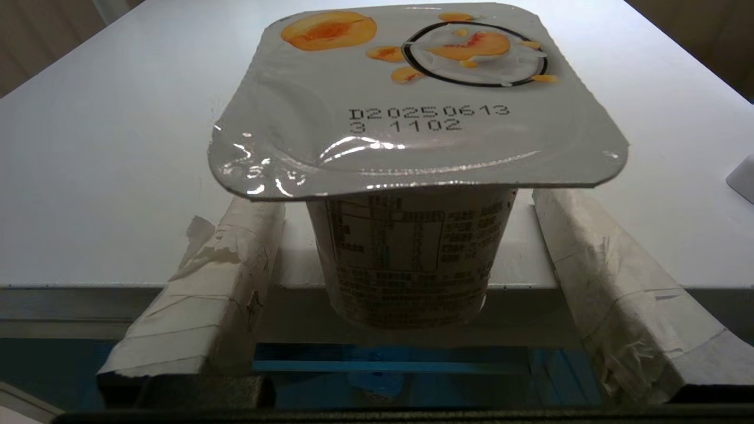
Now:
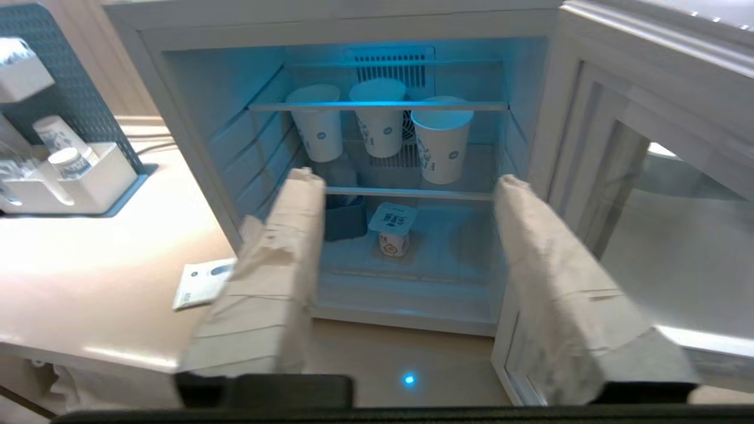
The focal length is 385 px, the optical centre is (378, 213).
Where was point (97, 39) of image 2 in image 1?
out of view
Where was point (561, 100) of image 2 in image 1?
out of view
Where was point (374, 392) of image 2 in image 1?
out of view
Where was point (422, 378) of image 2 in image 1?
out of view
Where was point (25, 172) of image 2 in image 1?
out of view
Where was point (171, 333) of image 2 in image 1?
out of view
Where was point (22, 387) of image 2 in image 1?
out of view
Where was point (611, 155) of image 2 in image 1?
out of view
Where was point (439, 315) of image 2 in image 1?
out of view
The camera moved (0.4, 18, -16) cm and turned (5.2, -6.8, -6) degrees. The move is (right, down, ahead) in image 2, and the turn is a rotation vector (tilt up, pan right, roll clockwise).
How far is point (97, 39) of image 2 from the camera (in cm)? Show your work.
In image 1: out of view, so can't triangulate
Estimated depth ≈ 99.6 cm
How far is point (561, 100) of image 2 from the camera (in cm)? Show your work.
In image 1: out of view, so can't triangulate
Estimated depth ≈ 24.5 cm
